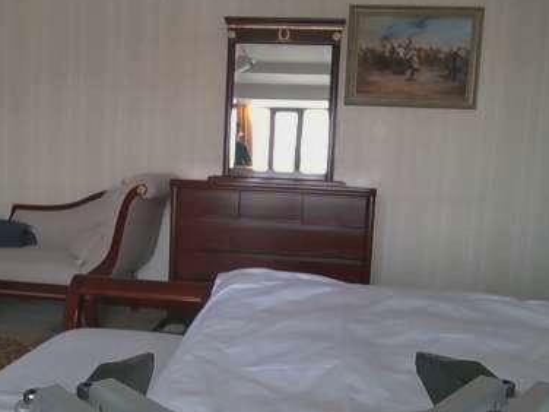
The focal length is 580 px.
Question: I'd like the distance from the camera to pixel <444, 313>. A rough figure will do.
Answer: It's roughly 142 cm from the lens.

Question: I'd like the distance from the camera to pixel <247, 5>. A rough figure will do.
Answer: It's roughly 365 cm from the lens.

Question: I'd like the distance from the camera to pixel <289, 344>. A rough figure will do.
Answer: It's roughly 108 cm from the lens.

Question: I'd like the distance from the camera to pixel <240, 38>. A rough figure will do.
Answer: It's roughly 362 cm from the lens.

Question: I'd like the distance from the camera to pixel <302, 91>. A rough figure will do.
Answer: It's roughly 362 cm from the lens.

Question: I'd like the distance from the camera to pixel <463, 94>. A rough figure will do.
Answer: It's roughly 358 cm from the lens.

